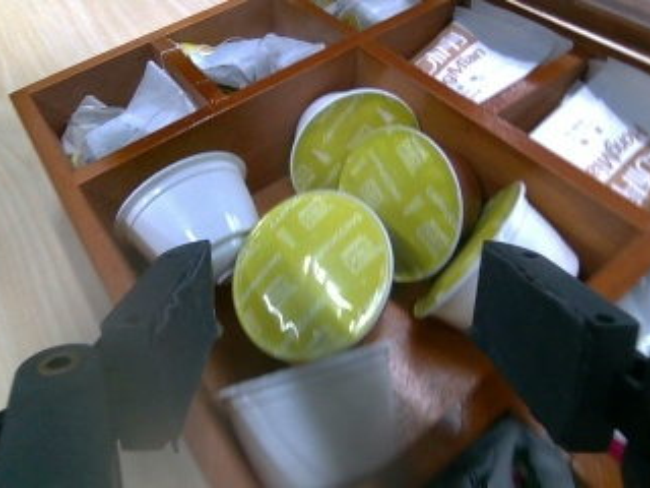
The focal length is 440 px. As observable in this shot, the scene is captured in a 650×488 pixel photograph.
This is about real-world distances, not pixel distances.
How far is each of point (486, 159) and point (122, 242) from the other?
13.0 cm

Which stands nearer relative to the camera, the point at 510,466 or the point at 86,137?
the point at 510,466

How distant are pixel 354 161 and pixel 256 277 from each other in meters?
0.06

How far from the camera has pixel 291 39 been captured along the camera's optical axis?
0.19 meters

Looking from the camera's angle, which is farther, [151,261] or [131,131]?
[131,131]

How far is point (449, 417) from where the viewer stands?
96 mm

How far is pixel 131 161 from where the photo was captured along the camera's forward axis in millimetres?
149

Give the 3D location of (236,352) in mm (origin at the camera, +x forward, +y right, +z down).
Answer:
(156, -32, 39)

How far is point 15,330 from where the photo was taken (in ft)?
0.56

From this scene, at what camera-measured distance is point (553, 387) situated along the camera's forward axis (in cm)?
7.2

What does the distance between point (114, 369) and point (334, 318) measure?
0.228 ft

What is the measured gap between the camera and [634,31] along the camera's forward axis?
6.18 inches

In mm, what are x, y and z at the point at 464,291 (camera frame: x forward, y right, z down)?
(123, 38, 13)

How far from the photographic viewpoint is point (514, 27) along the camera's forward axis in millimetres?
185

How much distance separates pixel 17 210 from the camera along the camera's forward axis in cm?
20.6

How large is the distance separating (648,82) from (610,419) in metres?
0.14

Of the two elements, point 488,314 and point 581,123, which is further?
point 581,123

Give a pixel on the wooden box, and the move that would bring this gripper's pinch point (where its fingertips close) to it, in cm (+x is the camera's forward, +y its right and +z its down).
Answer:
(94, 192), offset (3.4, -8.2, -2.6)
